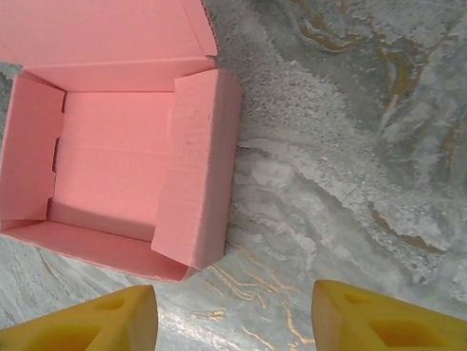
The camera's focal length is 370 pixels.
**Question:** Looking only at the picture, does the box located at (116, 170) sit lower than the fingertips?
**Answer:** no

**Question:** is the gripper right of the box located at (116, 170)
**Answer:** yes

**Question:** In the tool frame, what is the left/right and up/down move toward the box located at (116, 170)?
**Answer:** left: 80 mm / down: 44 mm

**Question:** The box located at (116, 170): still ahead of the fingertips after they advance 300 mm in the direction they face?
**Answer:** no

